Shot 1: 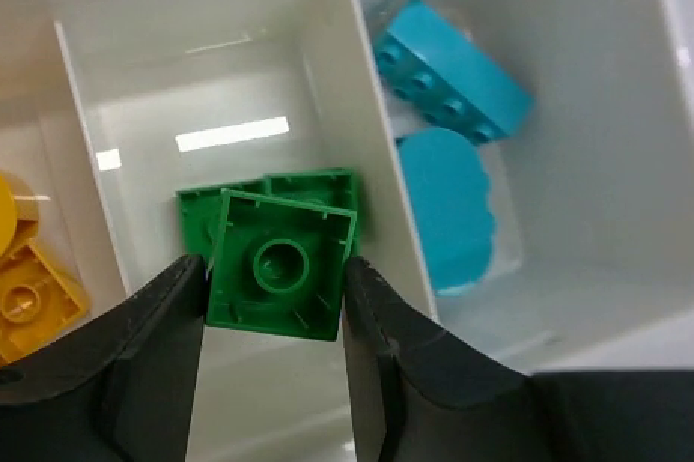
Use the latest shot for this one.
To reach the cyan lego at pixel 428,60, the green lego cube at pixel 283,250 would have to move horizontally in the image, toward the right.
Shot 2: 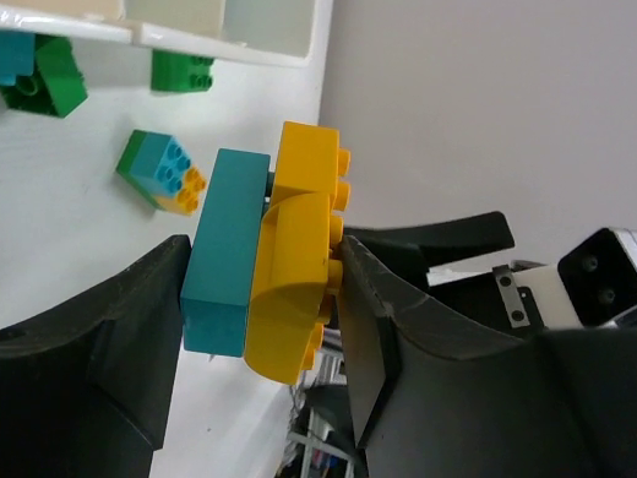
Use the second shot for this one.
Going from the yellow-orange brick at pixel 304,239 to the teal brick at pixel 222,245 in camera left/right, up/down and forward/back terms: 24 mm to the left, 3 mm down and 8 mm forward.
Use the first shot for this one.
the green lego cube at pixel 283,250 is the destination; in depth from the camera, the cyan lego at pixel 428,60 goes closer
